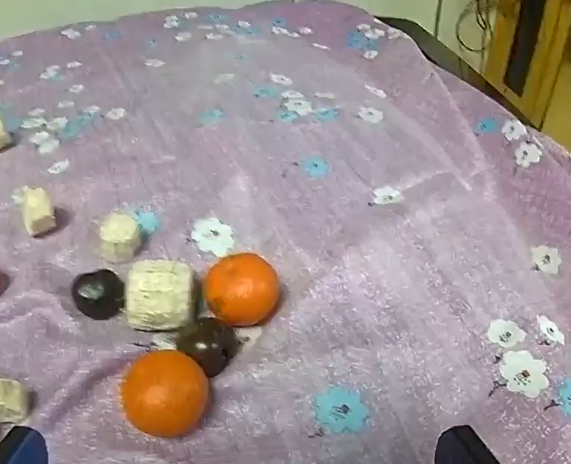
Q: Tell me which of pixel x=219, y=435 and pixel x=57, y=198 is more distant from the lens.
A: I think pixel x=57, y=198.
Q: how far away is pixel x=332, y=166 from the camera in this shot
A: Looks like 12.1 inches.
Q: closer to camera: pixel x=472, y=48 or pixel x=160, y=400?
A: Pixel x=160, y=400.
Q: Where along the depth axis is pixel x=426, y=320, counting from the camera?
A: That's 8.2 inches.
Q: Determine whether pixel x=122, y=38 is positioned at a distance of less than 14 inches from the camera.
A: no
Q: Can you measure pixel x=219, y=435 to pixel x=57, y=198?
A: That's roughly 7.9 inches.
